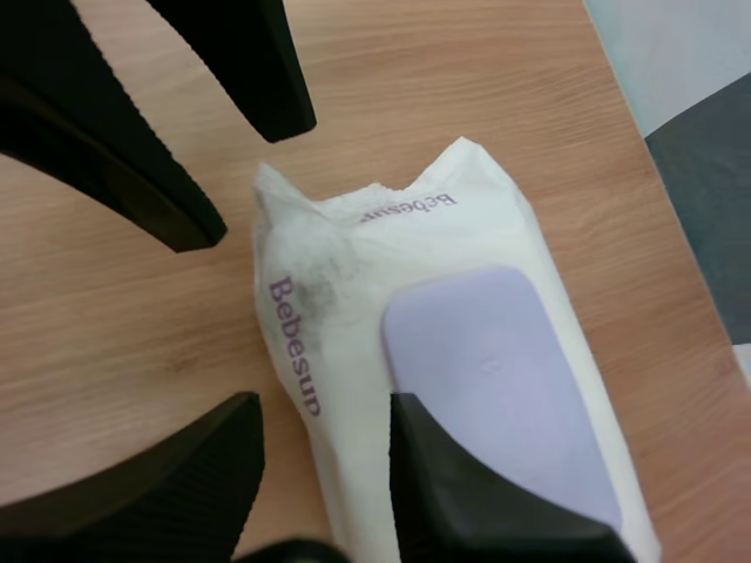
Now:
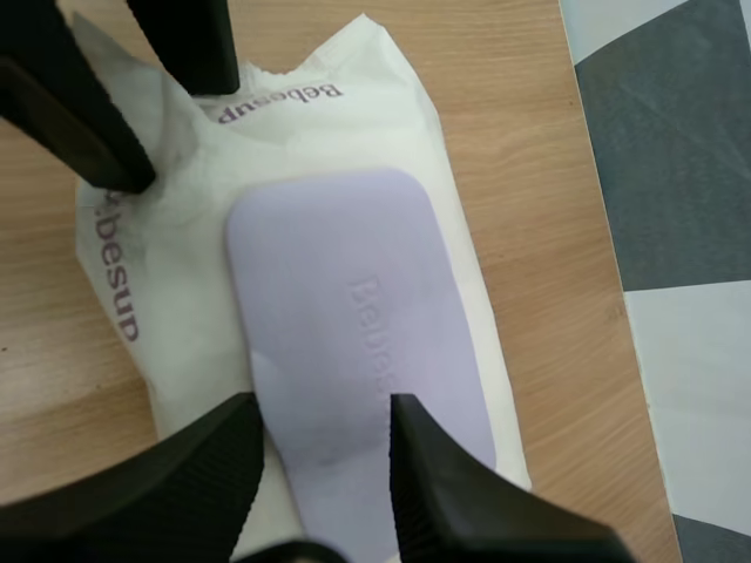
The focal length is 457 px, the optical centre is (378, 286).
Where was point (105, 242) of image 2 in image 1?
[290, 339]
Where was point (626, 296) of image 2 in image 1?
[735, 349]
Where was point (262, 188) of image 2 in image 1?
[406, 290]
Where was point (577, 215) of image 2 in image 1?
[669, 274]
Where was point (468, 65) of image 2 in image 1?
[545, 154]
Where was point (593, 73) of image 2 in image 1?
[665, 143]
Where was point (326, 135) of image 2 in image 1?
[447, 242]
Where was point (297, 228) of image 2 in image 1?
[435, 319]
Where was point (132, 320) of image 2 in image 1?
[314, 400]
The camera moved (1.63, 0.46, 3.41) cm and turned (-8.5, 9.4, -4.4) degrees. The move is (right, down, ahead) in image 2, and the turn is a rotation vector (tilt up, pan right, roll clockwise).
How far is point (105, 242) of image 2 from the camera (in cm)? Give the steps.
Same point in image 1: (290, 339)
Lens distortion: small
Without the rotation = (290, 339) rotated by (8.5, -9.4, 4.4) degrees = (208, 262)
Shift in x = 208 - 105 = 103 px
Pixels from centre = 208 - 378 = -170 px
Depth = (focal length * move right - pixels from centre * move ahead) / shift = (457 * 1.63 - (-170) * 3.41) / 103 = (744.91 - (-579.7)) / 103 = 1324.61 / 103 = 12.9 cm
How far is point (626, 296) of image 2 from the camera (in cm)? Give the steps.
Same point in image 1: (735, 349)
Lens distortion: small
Without the rotation = (735, 349) rotated by (8.5, -9.4, 4.4) degrees = (621, 299)
Shift in x = 621 - 626 = -5 px, too small to triangulate
Depth: about 30.4 cm
